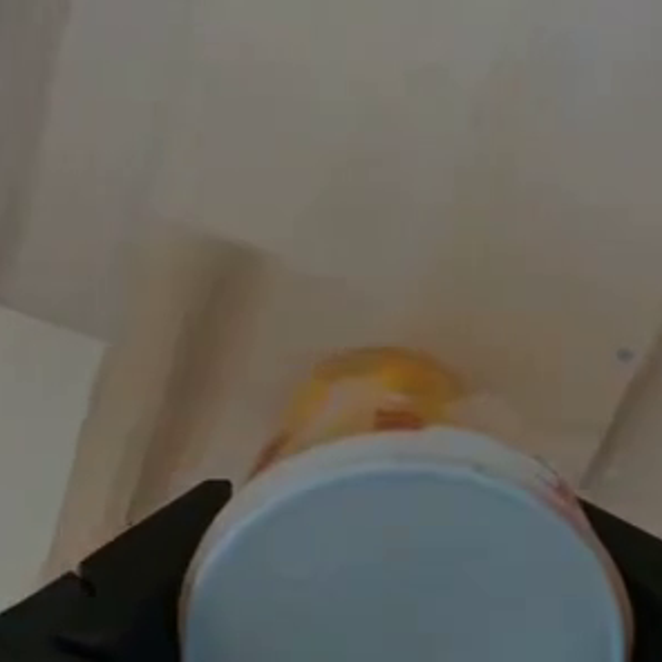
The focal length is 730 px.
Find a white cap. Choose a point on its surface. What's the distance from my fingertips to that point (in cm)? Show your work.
Where the fingertips would meet: pixel (383, 523), depth ≈ 11.0 cm
White cap: pixel (408, 613), depth ≈ 7.0 cm
Forward = object depth − fingertip depth = 7.0 − 11.0 = -4.0 cm
Right of the fingertips ≈ -0.1 cm
Down from the fingertips ≈ 0.2 cm
Straight-line distance = √(forward² + right² + down²) = √((-4.0)² + (-0.1)² + 0.2²) = 4.0 cm
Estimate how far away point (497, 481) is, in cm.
6.6
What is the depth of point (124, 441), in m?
0.139
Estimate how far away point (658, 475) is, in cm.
13.5
